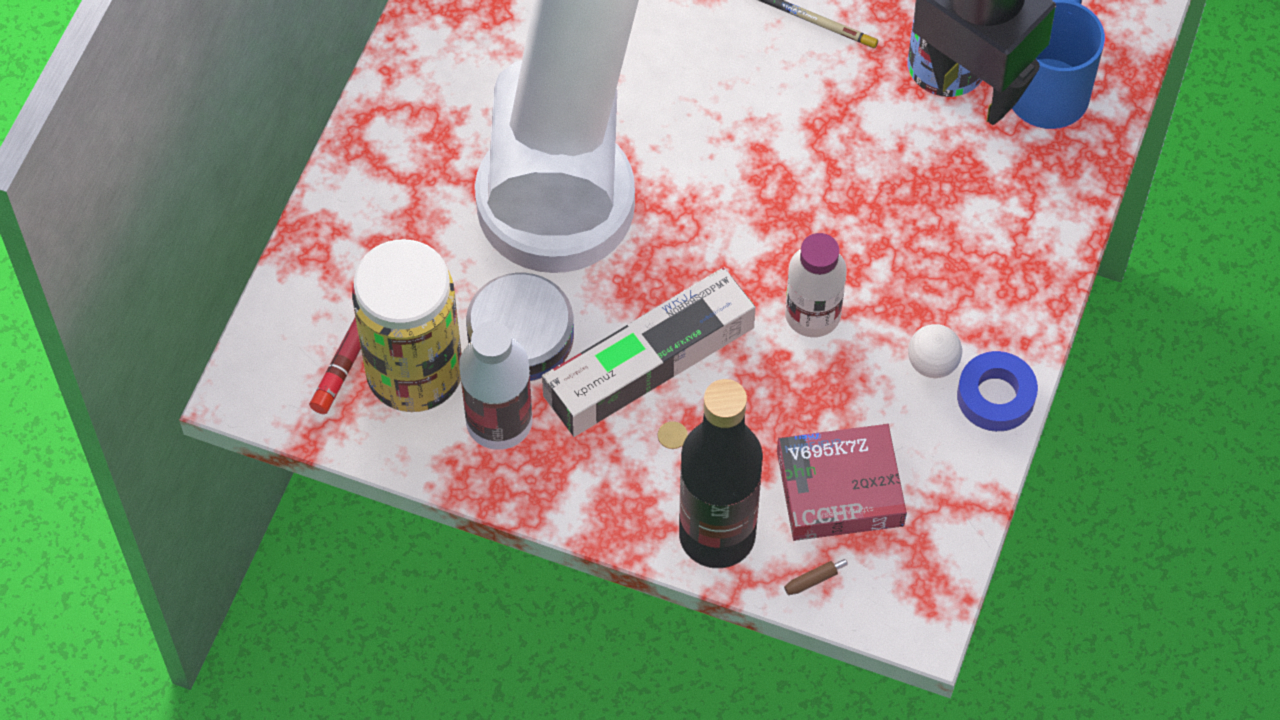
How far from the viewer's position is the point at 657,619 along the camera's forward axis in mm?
2923

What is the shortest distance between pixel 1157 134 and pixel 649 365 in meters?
0.770

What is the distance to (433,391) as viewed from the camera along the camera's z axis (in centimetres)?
229.2

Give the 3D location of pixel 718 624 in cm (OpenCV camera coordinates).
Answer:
(7.8, 26.3, 292.1)

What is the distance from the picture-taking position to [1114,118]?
2448mm

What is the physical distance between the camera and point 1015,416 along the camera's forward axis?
2.298 metres

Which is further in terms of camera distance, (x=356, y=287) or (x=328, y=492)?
(x=328, y=492)

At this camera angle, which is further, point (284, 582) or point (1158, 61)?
point (284, 582)

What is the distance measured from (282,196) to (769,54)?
48.4 cm

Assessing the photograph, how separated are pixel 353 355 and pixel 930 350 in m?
0.455

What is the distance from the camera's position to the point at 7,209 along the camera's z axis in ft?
6.791

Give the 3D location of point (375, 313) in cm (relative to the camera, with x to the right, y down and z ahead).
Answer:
(-19.7, -3.5, 219.0)

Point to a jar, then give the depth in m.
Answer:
(407, 325), 2.194 m

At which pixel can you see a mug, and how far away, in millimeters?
[1064,69], 2366 millimeters

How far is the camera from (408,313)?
2.190 m

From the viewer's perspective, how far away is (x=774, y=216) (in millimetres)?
2404

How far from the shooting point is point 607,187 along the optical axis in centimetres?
228.5

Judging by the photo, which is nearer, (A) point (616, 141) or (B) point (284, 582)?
(A) point (616, 141)

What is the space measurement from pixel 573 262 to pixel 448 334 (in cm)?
16.6
